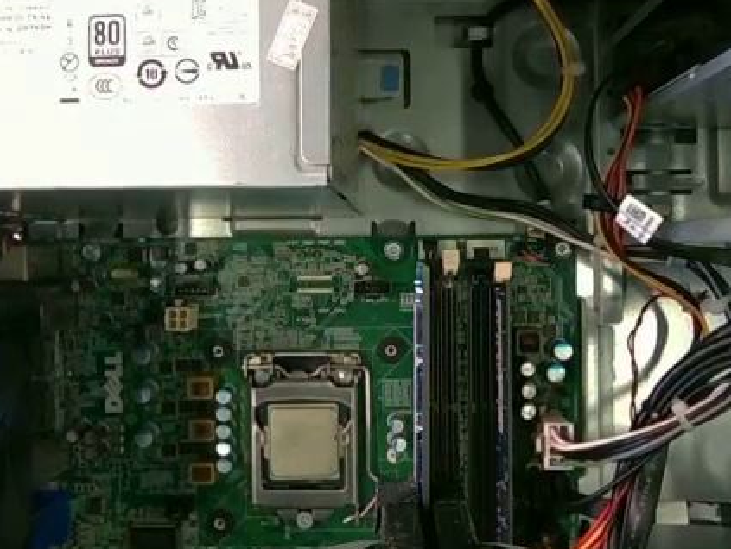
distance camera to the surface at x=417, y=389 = 29.4 cm
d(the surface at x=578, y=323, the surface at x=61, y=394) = 22.7 cm
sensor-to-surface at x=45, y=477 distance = 30.1 cm
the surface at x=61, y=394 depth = 30.4 cm
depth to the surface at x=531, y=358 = 29.1 cm
